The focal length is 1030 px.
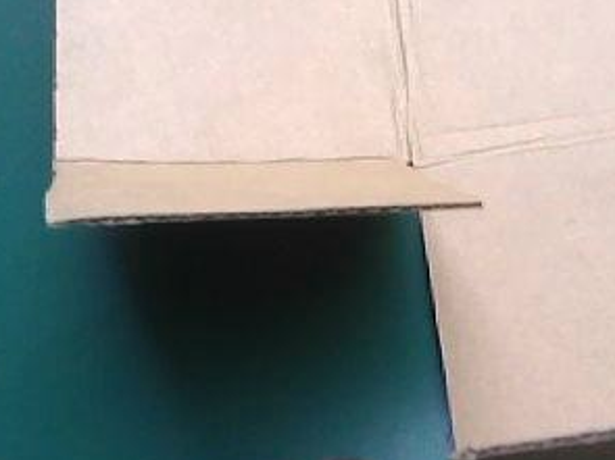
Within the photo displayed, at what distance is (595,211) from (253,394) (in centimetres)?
10.0

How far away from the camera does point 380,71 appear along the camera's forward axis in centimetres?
29.9

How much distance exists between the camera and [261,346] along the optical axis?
0.887 ft

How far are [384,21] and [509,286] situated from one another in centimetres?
9.1

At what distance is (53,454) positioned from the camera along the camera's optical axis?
0.269 meters

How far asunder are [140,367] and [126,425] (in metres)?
0.016

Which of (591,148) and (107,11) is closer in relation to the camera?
(591,148)

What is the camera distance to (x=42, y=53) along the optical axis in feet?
1.074

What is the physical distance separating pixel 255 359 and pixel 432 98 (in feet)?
0.292

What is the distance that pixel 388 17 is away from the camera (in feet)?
1.004

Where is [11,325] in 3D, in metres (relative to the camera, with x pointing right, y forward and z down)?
(-0.083, 0.289, 0.027)

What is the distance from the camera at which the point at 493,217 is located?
27.2 centimetres

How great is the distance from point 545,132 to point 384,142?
1.71 inches

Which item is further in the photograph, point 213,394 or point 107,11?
point 107,11

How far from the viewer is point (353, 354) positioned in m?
0.264

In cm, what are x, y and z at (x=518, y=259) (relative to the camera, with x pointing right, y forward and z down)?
(5.4, 26.6, 0.8)

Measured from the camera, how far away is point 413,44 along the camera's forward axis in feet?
0.985

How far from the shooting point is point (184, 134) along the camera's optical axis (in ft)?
0.991

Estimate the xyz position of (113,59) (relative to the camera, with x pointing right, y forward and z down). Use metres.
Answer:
(-0.060, 0.319, -0.052)

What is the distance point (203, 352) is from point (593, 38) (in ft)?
0.452
